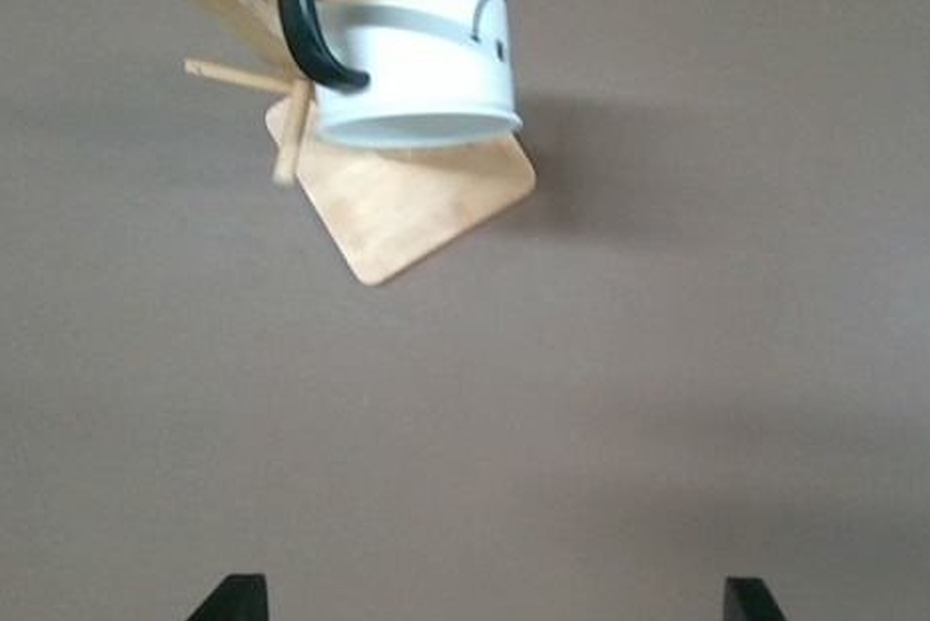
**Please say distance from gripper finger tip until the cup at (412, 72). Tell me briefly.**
Distance from the claw tips to the cup at (412, 72) is estimated at 0.226 m.

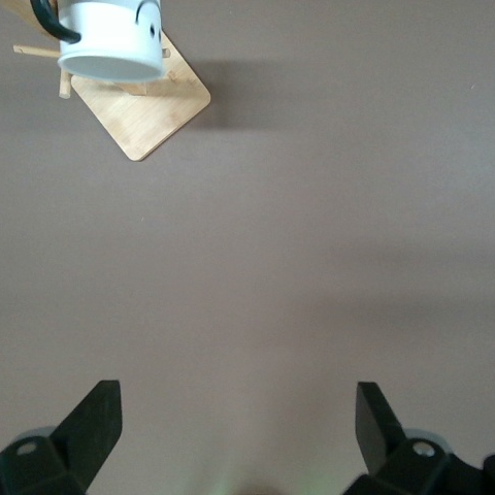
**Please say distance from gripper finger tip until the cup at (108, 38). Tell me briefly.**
Distance from the claw tips to the cup at (108, 38) is estimated at 0.316 m.

